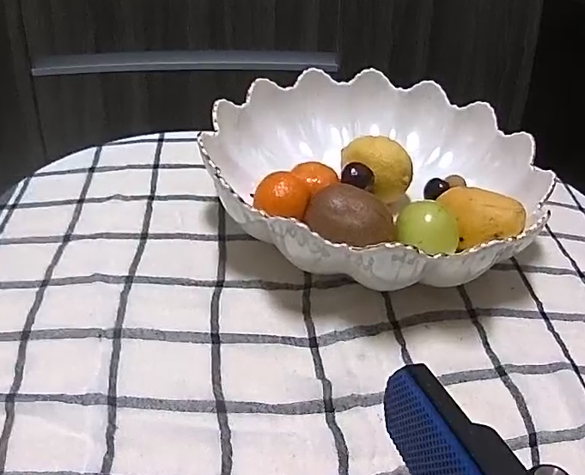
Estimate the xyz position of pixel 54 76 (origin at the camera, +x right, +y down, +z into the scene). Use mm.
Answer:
(-449, -315, 910)

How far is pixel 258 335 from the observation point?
33.2 cm

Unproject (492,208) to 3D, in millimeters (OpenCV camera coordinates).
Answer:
(150, -20, 373)

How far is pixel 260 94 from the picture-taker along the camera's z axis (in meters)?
0.48

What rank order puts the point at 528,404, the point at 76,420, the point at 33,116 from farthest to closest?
the point at 33,116
the point at 528,404
the point at 76,420

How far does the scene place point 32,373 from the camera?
11.05 inches

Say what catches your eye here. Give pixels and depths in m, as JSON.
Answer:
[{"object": "brown kiwi", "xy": [348, 215], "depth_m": 0.355}, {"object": "yellow-orange fruit", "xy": [484, 215], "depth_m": 0.372}, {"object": "yellow lemon", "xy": [378, 165], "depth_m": 0.411}, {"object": "white scalloped bowl", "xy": [475, 133], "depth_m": 0.479}, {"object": "checked cloth", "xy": [174, 408], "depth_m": 0.278}, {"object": "green grape-like fruit", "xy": [428, 228], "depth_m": 0.359}]

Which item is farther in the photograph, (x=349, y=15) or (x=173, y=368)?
(x=349, y=15)

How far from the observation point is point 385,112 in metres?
0.52

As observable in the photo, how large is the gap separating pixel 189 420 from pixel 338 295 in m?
0.14

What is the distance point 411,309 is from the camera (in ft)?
1.19

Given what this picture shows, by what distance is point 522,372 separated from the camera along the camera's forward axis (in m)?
0.32

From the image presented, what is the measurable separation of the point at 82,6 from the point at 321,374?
827 millimetres

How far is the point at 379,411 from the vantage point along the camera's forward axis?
0.958 feet

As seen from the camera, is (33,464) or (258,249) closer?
(33,464)

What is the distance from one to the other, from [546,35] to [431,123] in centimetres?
58.7

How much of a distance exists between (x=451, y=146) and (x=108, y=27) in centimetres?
68.3

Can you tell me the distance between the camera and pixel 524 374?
0.32 m
